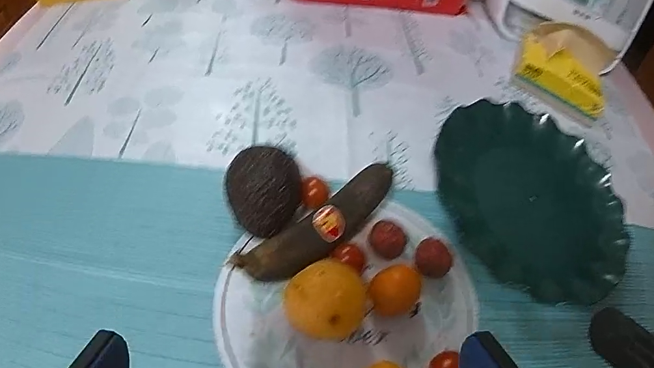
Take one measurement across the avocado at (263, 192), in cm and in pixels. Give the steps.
Actual size ≈ 5.4 cm
Edge pixels: (225, 192), (300, 192)
Apparent size = 300 - 225 = 75 px
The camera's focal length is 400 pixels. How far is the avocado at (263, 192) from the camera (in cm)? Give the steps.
Distance = focal length × actual size / apparent size = 400 × 5.4 / 75 = 28.8 cm
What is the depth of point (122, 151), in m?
0.353
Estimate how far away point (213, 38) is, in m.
0.453
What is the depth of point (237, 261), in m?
0.250
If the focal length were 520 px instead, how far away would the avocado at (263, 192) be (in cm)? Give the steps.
Distance = focal length × actual size / apparent size = 520 × 5.4 / 75 = 37.4 cm
